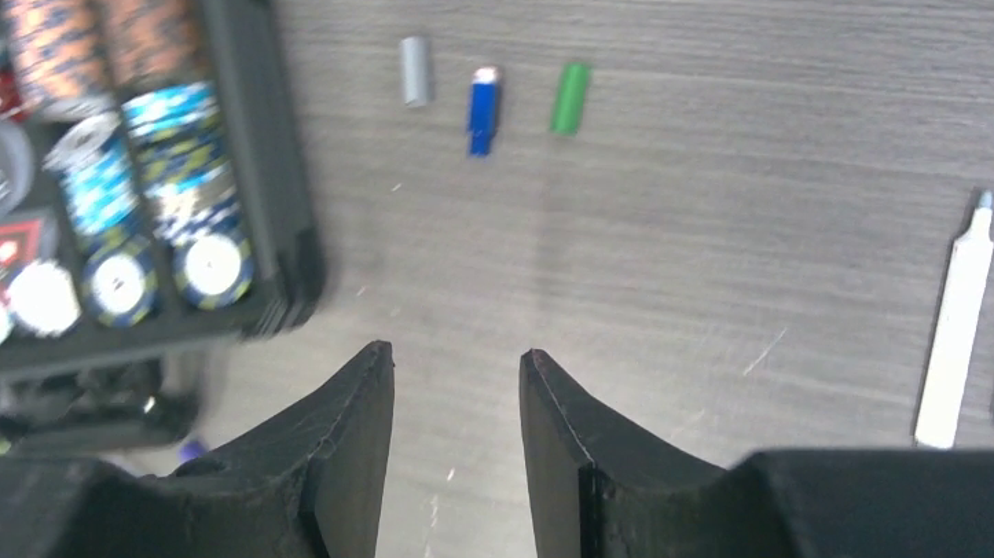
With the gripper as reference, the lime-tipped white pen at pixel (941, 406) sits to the right.
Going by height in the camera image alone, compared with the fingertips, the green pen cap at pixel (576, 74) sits higher.
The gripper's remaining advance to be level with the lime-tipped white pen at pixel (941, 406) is 1.5 inches.
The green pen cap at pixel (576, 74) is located 6.8 inches from the end effector's fingertips.
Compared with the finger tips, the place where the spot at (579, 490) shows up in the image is lower.
